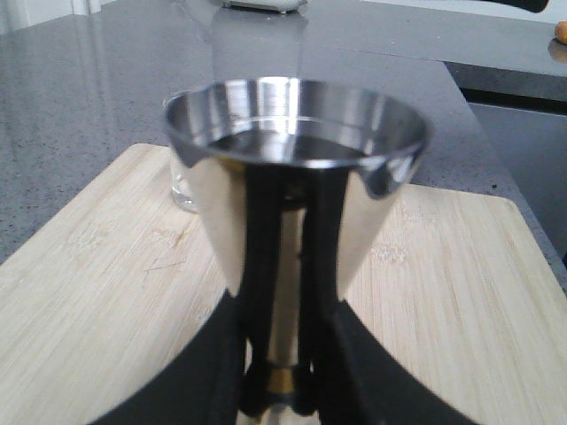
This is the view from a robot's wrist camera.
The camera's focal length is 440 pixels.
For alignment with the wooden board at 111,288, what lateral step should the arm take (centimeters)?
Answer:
About 7.9 cm to the left.
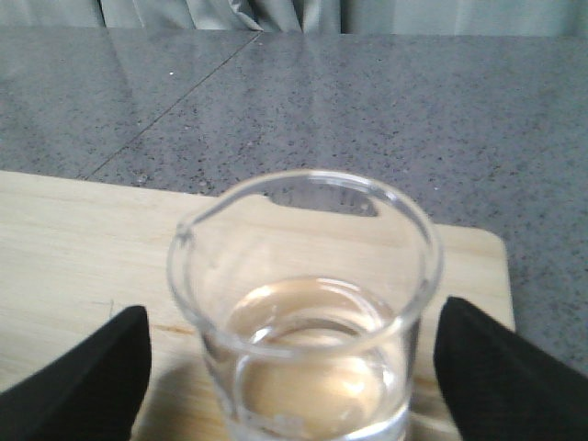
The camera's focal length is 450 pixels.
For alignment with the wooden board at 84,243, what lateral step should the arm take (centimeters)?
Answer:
About 8.5 cm to the left.
